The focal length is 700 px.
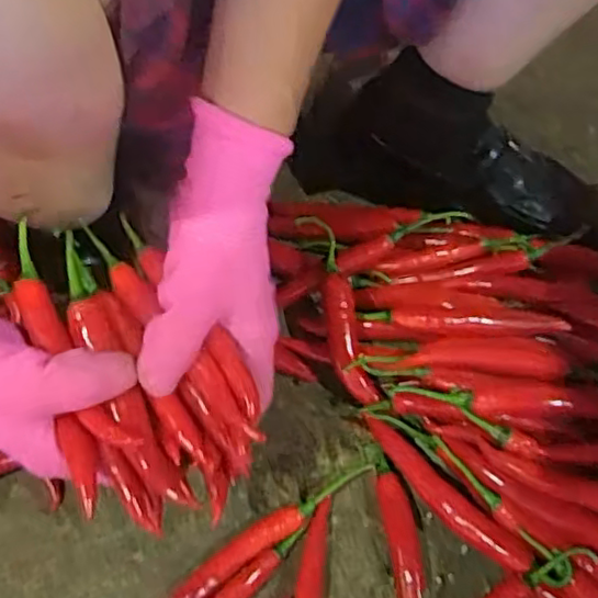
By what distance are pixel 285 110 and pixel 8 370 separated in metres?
0.19

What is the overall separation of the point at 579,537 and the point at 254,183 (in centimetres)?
30.0

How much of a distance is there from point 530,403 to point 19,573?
0.37 m

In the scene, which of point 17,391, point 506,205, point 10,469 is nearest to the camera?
point 17,391

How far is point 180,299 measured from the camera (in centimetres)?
36.0

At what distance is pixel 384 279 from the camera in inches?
21.82

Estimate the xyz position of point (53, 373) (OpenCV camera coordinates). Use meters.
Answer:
(-0.122, 0.038, 0.350)

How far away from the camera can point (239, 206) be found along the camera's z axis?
1.199 ft

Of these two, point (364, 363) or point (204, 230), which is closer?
point (204, 230)

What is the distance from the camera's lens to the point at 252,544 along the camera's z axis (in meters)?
0.46

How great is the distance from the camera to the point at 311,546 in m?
0.46

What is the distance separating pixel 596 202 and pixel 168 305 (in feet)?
1.36

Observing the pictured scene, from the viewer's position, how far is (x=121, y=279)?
0.40 metres

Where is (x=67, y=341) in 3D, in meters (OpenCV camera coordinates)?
(-0.127, 0.024, 0.388)

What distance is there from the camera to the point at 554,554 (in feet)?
1.41

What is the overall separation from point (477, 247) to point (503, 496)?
0.19 metres

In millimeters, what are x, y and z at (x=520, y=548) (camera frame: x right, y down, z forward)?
(142, 160, 436)

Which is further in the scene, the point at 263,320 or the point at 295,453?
the point at 295,453

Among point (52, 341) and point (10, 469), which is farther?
point (10, 469)

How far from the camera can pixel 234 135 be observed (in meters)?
0.36

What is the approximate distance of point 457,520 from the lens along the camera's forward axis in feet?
1.49

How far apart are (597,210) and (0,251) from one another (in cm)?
49.0

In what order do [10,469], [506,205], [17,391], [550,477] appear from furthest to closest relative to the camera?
1. [506,205]
2. [10,469]
3. [550,477]
4. [17,391]
